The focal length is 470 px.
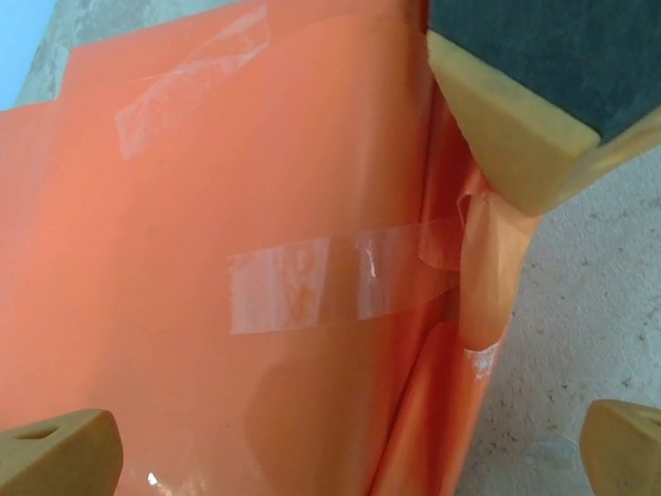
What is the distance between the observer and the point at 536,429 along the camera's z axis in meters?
0.138

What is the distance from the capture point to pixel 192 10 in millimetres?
274

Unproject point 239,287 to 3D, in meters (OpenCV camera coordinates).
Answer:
(-0.022, 0.010, 0.113)

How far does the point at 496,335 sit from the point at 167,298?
85mm

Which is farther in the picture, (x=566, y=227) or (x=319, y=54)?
(x=566, y=227)

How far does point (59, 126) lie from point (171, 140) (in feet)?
0.237

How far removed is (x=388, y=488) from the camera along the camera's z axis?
10.3 cm

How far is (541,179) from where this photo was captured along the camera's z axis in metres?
0.076

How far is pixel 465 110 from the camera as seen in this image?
8.2 cm

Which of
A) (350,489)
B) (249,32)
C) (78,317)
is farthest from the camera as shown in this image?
(78,317)

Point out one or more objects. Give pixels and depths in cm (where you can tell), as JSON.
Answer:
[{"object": "clear tape strip", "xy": [335, 284]}, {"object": "paper", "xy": [264, 210], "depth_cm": 11.3}]

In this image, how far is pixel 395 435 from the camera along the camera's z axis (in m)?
0.104

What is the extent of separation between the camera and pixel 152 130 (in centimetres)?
14.6

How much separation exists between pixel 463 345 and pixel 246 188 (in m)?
0.064

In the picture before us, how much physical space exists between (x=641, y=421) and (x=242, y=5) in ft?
0.450

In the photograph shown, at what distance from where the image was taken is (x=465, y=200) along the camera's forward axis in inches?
4.16

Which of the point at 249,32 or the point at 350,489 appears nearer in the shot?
the point at 350,489

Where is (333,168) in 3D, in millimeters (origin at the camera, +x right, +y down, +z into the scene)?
(1, -17, 103)
